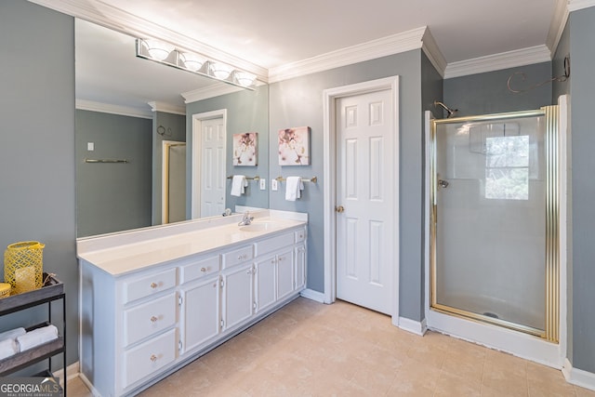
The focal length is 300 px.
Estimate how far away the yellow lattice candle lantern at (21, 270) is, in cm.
155.7
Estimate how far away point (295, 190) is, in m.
3.06
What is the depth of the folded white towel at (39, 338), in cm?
153.3
